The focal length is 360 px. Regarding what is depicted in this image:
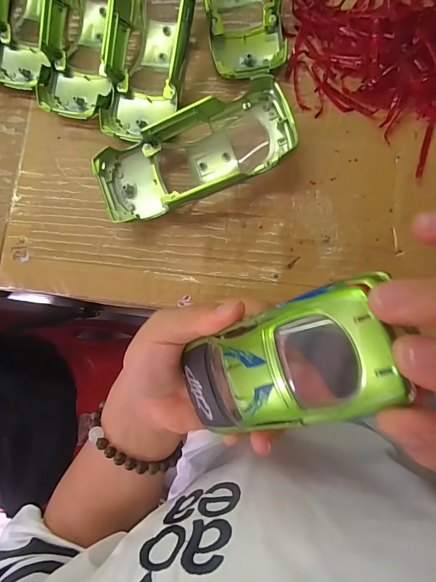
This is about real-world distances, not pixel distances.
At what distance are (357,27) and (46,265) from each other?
0.28 m

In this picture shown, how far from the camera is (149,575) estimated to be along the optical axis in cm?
17.5

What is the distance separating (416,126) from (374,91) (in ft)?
0.12

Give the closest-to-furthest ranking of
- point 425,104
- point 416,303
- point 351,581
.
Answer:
point 416,303 < point 351,581 < point 425,104

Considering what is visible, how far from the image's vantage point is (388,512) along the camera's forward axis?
0.20 m

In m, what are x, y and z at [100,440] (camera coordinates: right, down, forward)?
(-0.083, 0.105, 0.254)

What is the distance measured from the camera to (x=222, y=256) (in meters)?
0.25

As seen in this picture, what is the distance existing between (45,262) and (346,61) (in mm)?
258

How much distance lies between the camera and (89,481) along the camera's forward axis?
0.29m

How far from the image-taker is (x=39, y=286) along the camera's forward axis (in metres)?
0.27

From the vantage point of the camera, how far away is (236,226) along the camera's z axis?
252 millimetres

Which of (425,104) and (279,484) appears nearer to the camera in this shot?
(279,484)

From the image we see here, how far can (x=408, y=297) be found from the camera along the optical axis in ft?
0.37

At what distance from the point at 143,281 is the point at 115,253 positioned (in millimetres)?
30

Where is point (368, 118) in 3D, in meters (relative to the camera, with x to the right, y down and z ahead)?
(0.102, -0.117, 0.245)

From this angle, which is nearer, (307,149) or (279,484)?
(279,484)

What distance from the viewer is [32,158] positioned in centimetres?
28.2

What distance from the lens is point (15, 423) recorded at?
1.752ft

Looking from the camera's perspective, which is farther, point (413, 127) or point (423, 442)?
point (413, 127)

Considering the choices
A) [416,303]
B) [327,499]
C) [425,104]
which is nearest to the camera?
[416,303]

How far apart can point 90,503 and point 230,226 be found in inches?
9.43

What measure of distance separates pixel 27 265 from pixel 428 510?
304 millimetres

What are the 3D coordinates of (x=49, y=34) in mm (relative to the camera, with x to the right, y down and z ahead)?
(-123, -187, 263)
